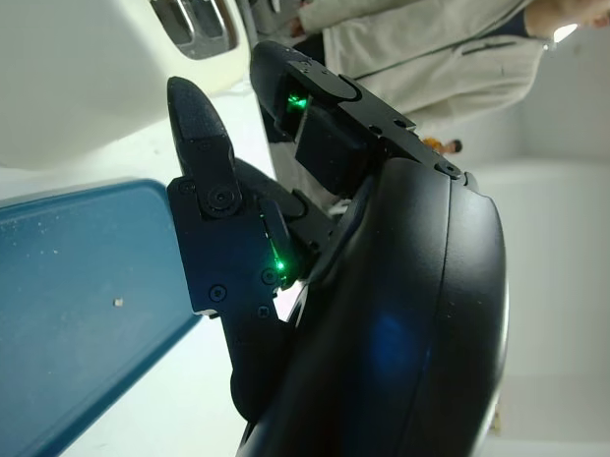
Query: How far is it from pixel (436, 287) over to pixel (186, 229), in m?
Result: around 0.059 meters
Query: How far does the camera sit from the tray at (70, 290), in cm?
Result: around 22.4 centimeters
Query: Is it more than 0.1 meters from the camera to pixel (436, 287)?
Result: no
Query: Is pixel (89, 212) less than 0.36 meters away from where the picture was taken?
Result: yes
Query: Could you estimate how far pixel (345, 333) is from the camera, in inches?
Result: around 2.1 inches
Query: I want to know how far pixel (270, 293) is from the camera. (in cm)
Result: around 7.4 centimeters
